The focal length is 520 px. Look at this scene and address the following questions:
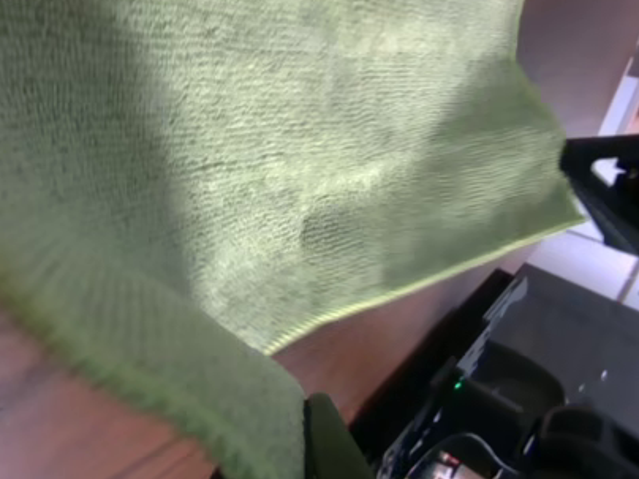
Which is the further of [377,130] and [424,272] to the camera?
[424,272]

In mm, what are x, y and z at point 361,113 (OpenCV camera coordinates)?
(15, -46, 186)

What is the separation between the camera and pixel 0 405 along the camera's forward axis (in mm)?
112

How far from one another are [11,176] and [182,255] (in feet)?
0.18

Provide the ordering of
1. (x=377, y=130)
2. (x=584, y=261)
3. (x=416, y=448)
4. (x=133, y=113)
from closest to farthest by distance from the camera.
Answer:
(x=133, y=113), (x=377, y=130), (x=416, y=448), (x=584, y=261)

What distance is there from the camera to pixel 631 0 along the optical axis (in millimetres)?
554

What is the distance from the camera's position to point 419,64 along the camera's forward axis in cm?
20.8

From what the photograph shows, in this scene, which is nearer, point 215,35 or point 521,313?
point 215,35

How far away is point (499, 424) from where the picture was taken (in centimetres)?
39.1

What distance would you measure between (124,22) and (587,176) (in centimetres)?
22.6

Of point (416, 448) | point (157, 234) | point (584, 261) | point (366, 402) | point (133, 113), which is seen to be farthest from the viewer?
point (584, 261)

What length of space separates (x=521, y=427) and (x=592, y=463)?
0.05 m

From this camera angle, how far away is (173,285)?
141 mm

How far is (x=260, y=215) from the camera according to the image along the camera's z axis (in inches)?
6.37

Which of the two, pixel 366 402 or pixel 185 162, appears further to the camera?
pixel 366 402

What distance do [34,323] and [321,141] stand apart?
10.4cm

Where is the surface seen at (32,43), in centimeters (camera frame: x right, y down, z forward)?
(-5.0, -3.4, 8.6)

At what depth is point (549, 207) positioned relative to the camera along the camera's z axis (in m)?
0.27

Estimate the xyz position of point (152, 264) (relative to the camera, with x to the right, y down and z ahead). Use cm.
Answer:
(-4.4, 0.7, 13.2)

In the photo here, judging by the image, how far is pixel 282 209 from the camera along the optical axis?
0.17 metres

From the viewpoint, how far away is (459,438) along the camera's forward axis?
395 mm

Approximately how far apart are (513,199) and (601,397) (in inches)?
126.31

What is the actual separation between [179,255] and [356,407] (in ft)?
0.81
